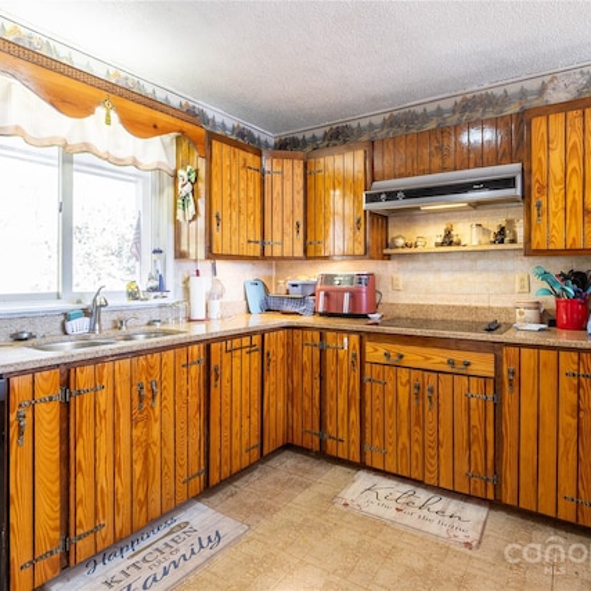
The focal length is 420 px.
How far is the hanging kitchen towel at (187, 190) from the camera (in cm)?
278.3
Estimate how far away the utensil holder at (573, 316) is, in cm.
231.6
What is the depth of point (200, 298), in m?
2.902
